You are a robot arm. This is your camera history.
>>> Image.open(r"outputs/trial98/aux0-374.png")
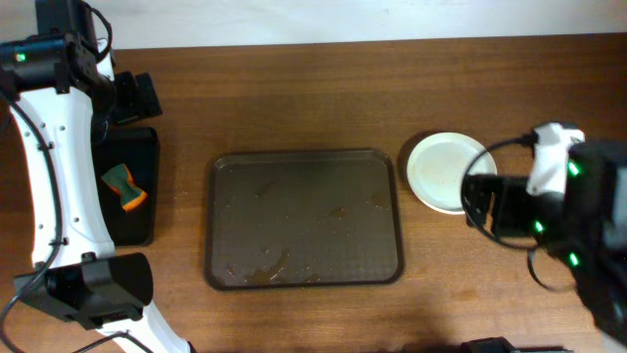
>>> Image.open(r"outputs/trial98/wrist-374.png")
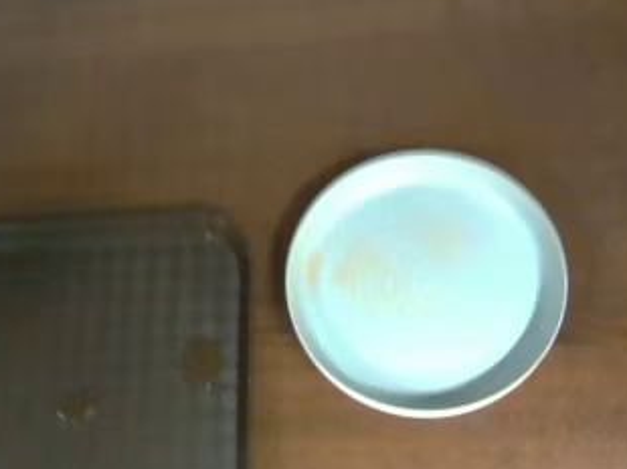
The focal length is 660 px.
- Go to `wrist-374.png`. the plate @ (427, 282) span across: 19.7 cm
